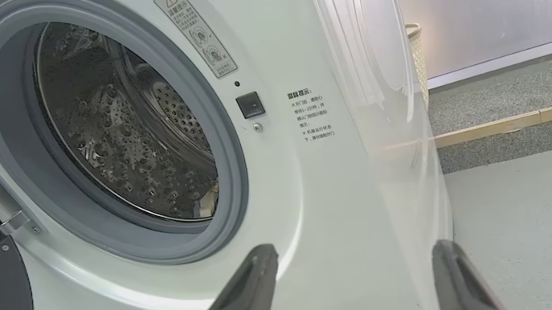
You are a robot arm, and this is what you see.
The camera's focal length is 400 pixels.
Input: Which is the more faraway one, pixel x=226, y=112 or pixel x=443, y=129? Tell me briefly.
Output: Probably pixel x=443, y=129.
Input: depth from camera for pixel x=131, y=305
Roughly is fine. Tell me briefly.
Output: Roughly 61 centimetres.
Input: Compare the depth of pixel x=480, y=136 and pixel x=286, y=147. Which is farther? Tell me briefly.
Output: pixel x=480, y=136
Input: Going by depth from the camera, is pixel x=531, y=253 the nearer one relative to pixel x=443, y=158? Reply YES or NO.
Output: YES
